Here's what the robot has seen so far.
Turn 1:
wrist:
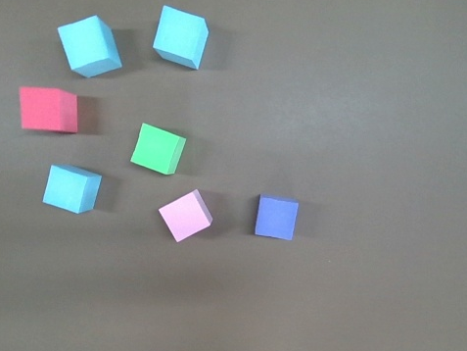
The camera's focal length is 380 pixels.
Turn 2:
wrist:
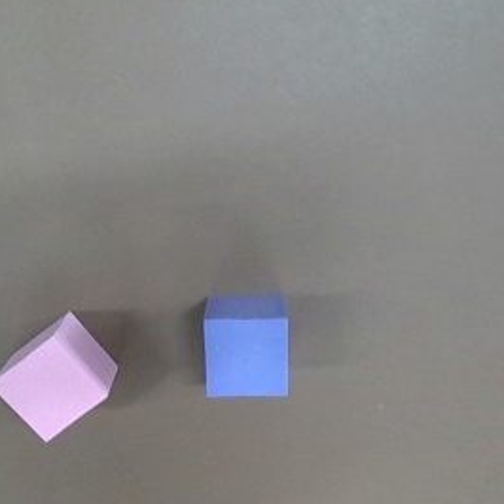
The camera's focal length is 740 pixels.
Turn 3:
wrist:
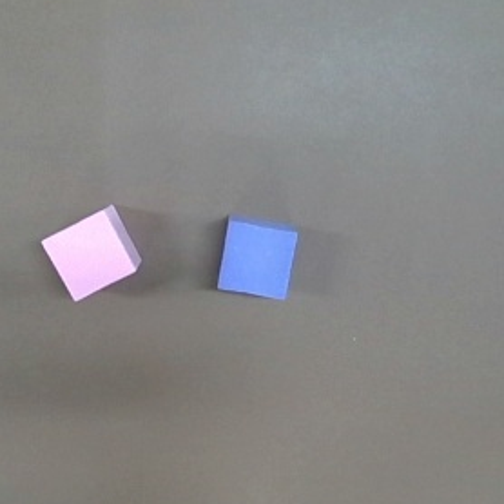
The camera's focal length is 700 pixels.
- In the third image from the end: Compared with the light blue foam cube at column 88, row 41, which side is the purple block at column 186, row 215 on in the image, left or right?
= right
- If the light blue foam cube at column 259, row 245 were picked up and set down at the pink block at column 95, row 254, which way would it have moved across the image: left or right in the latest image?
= left
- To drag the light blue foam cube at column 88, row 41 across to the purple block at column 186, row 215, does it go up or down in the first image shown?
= down
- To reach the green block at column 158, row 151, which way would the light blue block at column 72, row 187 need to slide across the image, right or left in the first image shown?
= right
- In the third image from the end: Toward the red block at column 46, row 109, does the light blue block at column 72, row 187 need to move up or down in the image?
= up
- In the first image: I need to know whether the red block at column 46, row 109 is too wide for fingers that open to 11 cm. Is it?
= No.
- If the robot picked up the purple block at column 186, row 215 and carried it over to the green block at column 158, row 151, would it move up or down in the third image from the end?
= up
